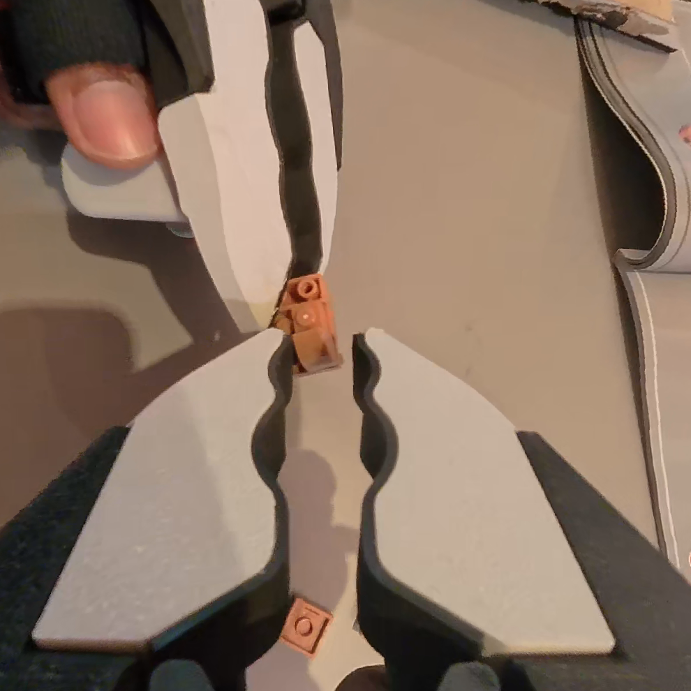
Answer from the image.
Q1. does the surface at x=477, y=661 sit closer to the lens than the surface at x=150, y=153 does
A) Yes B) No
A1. A) Yes

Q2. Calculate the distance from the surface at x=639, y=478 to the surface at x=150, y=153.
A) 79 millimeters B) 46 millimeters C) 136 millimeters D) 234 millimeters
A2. D) 234 millimeters

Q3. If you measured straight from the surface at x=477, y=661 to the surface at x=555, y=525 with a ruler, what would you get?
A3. 24 millimeters

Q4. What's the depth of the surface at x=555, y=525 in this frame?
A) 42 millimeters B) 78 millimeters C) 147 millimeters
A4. B) 78 millimeters

